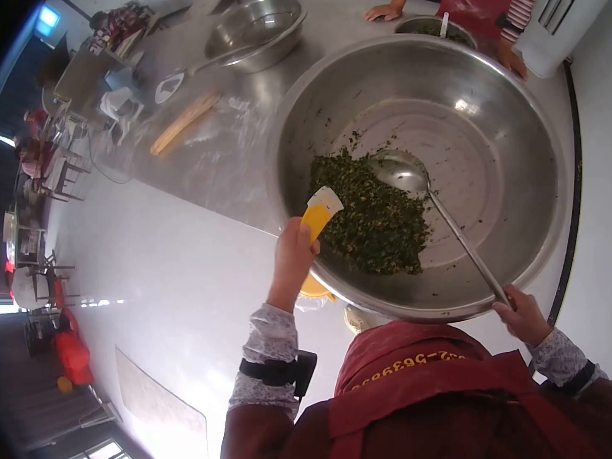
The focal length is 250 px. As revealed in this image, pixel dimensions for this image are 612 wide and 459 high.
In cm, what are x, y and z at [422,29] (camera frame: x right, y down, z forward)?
(34.6, -67.6, 57.8)

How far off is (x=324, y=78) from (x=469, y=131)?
1.352 ft

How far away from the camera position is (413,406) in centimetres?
17.2

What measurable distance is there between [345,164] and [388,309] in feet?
1.198

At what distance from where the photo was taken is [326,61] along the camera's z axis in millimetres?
488

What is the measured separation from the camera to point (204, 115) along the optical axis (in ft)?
2.621

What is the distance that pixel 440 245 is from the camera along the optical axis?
55.2 centimetres

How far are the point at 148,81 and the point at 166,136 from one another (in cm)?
66.3

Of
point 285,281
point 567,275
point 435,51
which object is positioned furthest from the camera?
point 567,275

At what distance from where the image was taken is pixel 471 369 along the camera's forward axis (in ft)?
0.679

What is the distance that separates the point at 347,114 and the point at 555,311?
1.250 metres

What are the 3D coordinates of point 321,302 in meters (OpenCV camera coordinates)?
(0.056, 0.278, 0.942)

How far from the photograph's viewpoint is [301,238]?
362 mm

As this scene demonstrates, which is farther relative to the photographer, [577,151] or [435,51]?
[577,151]

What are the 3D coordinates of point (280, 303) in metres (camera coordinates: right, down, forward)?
(-0.035, 0.096, 0.323)

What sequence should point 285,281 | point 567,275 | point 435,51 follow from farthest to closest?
point 567,275 > point 435,51 > point 285,281

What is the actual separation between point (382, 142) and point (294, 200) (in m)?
0.306

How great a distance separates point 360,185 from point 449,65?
1.317 ft

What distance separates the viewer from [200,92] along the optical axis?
2.802ft

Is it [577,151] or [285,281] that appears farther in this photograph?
[577,151]

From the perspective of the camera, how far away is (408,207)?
57.1 centimetres

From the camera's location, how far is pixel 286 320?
31.4 cm
